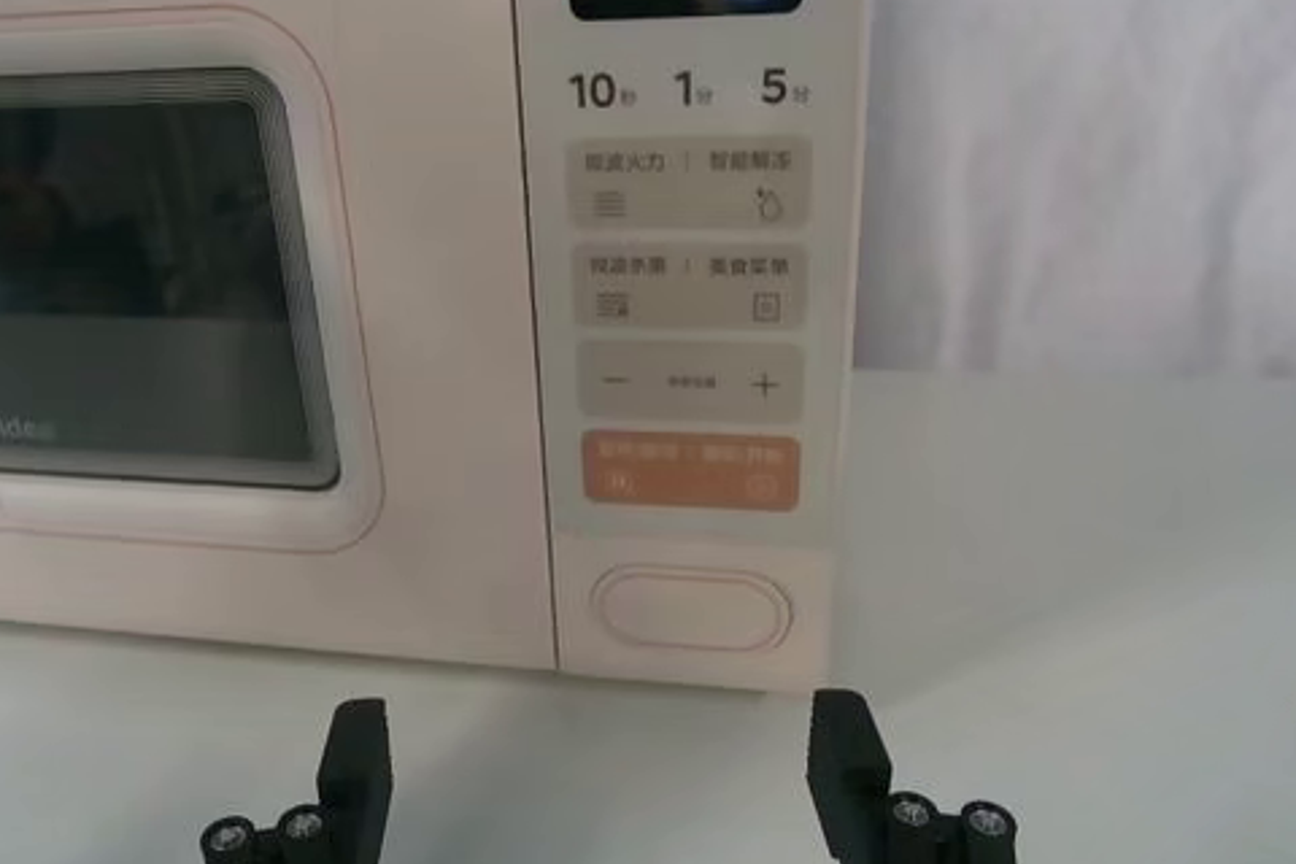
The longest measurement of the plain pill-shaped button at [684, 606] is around 57 mm.
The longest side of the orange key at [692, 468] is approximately 57 mm.
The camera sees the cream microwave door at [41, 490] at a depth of 342 mm.
